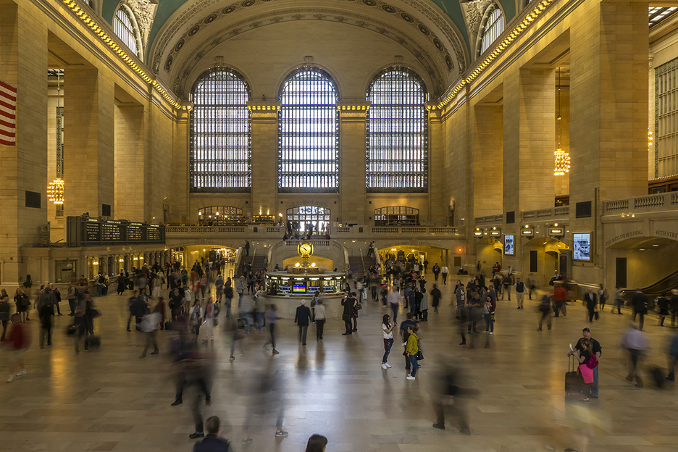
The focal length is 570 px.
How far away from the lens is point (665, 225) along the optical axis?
57.7 feet

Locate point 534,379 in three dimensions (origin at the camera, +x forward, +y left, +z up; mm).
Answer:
(9466, -3185, -2545)

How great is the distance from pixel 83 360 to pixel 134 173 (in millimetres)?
27022

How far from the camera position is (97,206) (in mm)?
27799

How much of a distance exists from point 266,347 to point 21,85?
15.3m

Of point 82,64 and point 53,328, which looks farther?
point 82,64

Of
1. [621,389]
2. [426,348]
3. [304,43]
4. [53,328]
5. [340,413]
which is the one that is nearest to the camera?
[340,413]

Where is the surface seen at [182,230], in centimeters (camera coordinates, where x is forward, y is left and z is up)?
(3851, 1085, -36)

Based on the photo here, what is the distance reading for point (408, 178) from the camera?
49.2m

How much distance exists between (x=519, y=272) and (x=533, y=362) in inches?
710

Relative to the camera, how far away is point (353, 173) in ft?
157

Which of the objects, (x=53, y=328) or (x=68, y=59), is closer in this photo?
(x=53, y=328)

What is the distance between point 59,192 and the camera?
28639 mm

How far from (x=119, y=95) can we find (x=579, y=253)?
26056 mm

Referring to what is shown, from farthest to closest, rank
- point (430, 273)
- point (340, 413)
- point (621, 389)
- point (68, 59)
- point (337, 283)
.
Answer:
point (430, 273)
point (68, 59)
point (337, 283)
point (621, 389)
point (340, 413)

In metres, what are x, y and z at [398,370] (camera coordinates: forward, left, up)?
(10.00, -1.02, -2.56)

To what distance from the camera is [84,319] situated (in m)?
11.4

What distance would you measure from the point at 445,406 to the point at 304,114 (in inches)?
1692

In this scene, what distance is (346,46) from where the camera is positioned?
4682 cm

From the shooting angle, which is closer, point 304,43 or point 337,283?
point 337,283

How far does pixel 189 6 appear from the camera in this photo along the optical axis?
37713 mm

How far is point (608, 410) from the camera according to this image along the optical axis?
7850mm

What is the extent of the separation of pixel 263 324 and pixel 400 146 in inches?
1447
